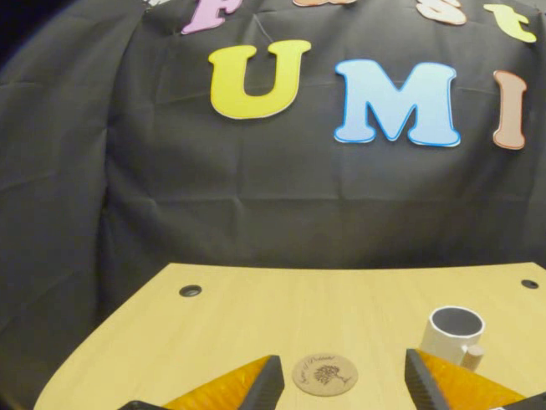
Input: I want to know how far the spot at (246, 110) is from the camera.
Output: about 0.895m
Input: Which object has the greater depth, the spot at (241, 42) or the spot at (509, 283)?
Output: the spot at (241, 42)
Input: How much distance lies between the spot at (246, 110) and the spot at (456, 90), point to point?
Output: about 0.749m
